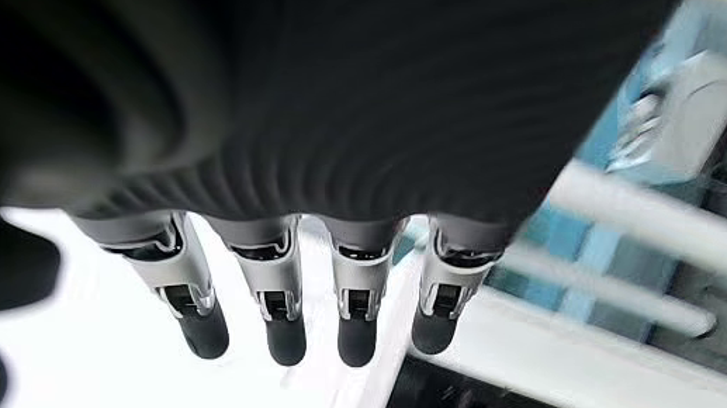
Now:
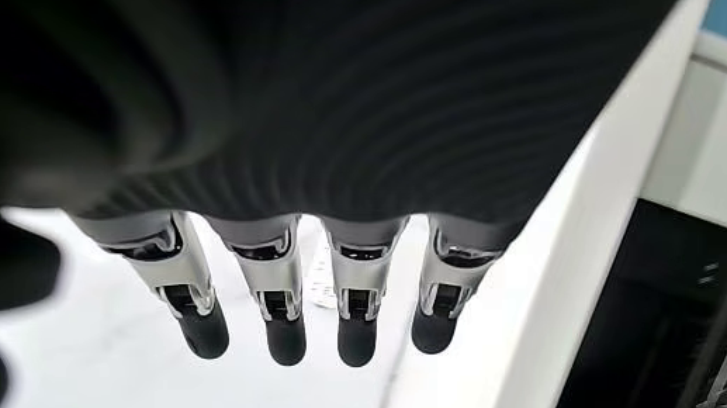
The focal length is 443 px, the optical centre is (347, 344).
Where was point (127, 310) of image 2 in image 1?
[95, 377]
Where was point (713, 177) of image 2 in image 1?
hidden
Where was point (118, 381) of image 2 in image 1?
out of view
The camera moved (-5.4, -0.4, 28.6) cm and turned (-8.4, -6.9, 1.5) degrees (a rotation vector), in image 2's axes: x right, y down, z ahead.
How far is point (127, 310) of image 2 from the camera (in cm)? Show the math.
In image 1: (95, 377)
Lens distortion: small
With the camera's turn undone = (95, 377) rotated by (8.4, 6.9, -1.5) degrees = (162, 317)
Shift in x = 162 - 127 = 35 px
Pixels from centre = 162 - 347 = -185 px
Depth = (focal length * move right - pixels from centre * move ahead) / shift = (443 * (-5.4) - (-185) * 28.6) / 35 = (-2392.2 - (-5291)) / 35 = 2898.8 / 35 = 82.8 cm
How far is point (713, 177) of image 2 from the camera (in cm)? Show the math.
In image 1: hidden, so can't triangulate
Depth by eye ~ 31.2 cm
